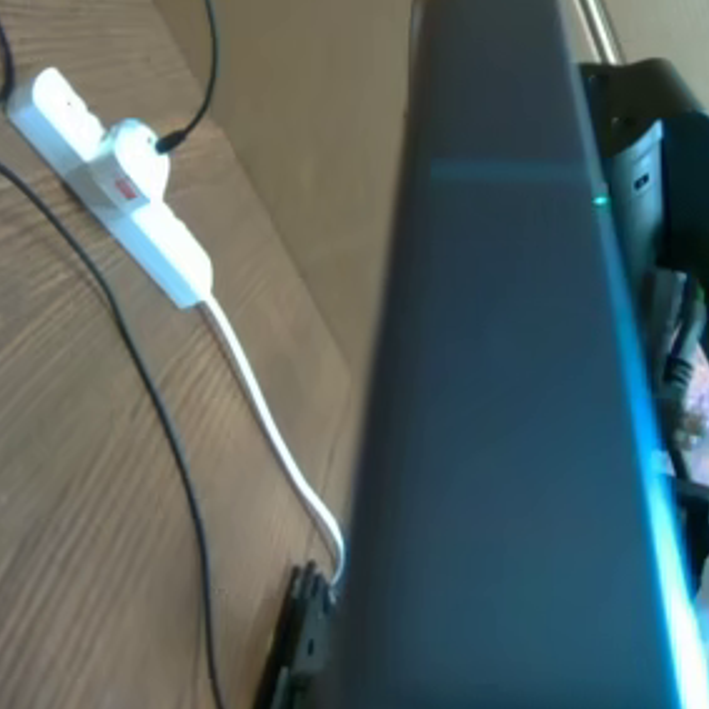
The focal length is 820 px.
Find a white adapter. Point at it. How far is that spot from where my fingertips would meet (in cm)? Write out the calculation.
Where the fingertips would meet: pixel (425, 618), depth ≈ 9.5 cm
White adapter: pixel (111, 164), depth ≈ 56.7 cm
Forward = object depth − fingertip depth = 56.7 − 9.5 = 47.2 cm
Right of the fingertips ≈ -22.4 cm
Down from the fingertips ≈ -14.9 cm
Straight-line distance = √(forward² + right² + down²) = √(47.2² + (-22.4)² + (-14.9)²) = 54.3 cm
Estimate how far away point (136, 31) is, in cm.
82.3
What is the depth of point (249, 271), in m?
0.845
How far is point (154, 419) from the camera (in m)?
0.566
